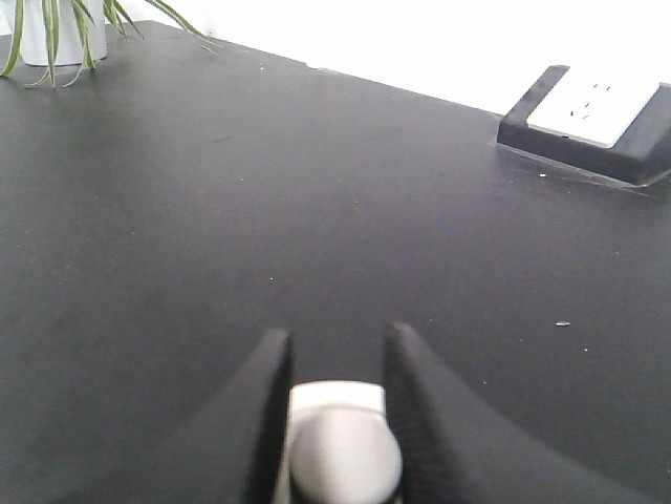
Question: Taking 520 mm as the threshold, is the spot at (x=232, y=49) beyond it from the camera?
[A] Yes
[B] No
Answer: A

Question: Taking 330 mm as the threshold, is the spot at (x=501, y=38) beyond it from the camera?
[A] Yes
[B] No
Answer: A

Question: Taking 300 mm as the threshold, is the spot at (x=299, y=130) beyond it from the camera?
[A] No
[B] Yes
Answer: B

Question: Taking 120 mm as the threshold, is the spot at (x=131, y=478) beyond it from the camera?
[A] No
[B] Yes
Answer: A

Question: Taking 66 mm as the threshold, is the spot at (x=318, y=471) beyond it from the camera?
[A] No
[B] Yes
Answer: B

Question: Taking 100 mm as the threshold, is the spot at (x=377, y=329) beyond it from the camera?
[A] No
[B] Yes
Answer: B

